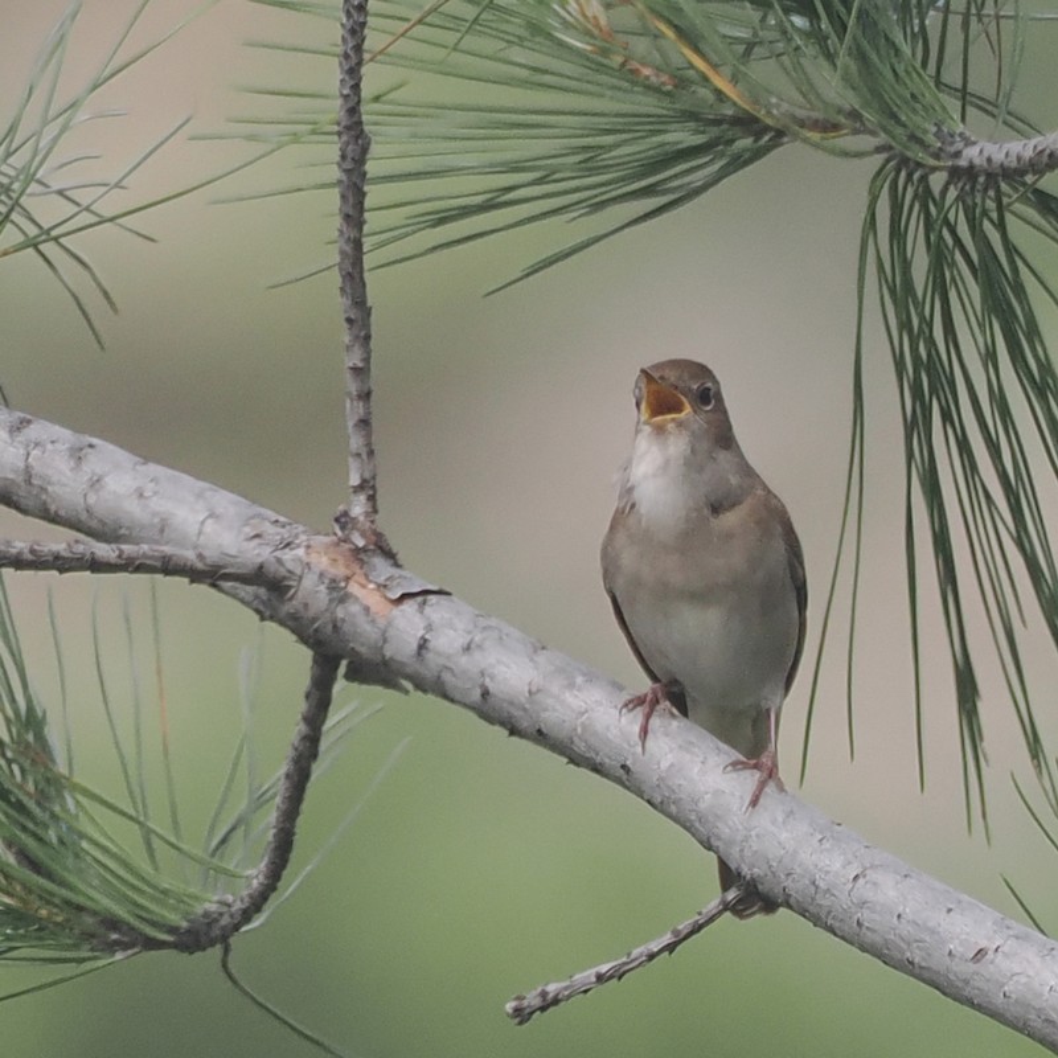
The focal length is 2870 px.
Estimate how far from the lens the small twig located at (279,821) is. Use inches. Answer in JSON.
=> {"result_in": 26.0}
